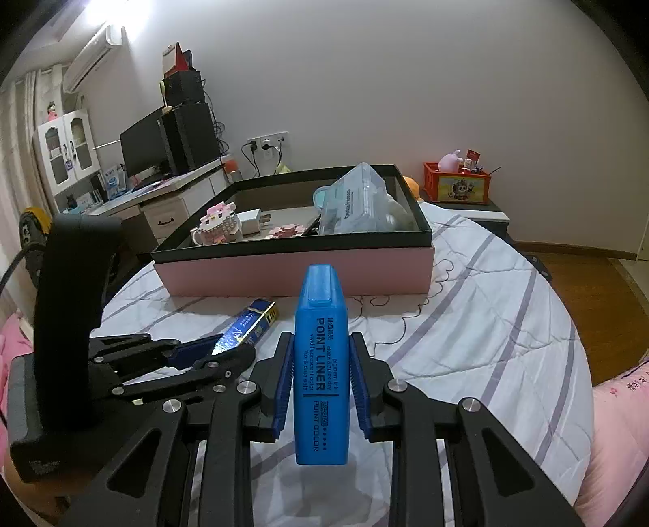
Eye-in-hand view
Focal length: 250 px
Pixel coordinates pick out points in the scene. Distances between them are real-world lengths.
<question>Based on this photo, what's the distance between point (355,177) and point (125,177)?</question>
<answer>About 2.130 metres.</answer>
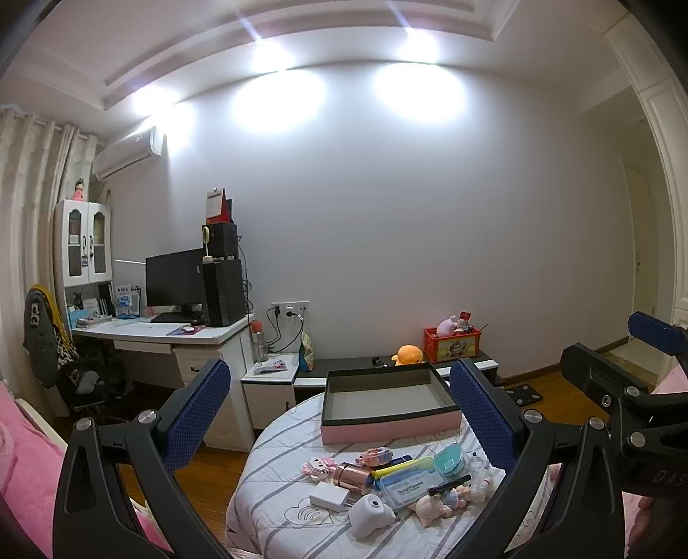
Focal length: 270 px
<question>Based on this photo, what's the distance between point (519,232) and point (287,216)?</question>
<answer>About 1.625 metres.</answer>
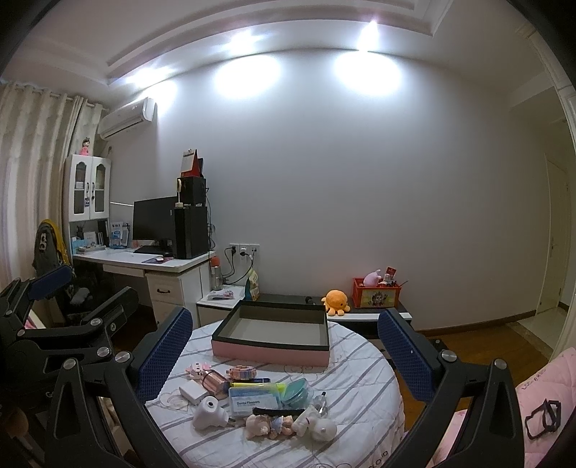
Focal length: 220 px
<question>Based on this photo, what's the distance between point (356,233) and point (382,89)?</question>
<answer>About 1.260 metres.</answer>
